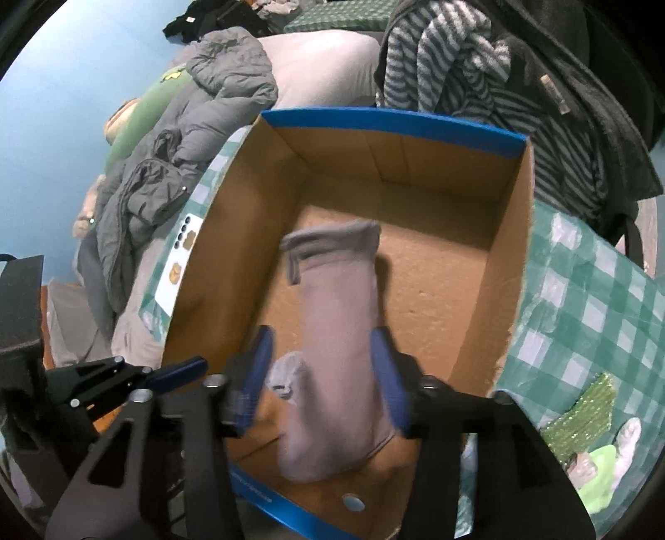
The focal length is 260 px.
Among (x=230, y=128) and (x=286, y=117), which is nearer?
(x=286, y=117)

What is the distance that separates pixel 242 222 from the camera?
0.770 feet

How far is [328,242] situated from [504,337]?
145mm

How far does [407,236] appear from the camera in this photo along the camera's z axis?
0.780 feet

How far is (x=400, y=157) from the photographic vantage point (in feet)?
0.652

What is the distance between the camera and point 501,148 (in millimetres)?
126

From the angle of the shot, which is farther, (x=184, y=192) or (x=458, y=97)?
(x=184, y=192)

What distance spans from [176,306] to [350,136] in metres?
0.207

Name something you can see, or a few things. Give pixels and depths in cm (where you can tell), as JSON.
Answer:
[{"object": "fleece sock", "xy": [337, 332], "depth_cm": 20.0}, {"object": "sock ball", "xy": [287, 378]}]

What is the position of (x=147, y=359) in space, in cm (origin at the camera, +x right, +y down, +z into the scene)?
(-64.3, 33.5, 74.4)

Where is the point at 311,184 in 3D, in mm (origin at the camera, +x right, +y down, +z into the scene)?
(-13, -100, 293)

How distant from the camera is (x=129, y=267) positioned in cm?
85.5

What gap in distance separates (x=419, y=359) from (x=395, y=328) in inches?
1.48

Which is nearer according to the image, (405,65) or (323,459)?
(323,459)

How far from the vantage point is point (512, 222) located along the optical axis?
5.26 inches

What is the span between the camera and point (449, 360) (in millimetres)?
199

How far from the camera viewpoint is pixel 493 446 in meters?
0.050

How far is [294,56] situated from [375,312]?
3.636 ft
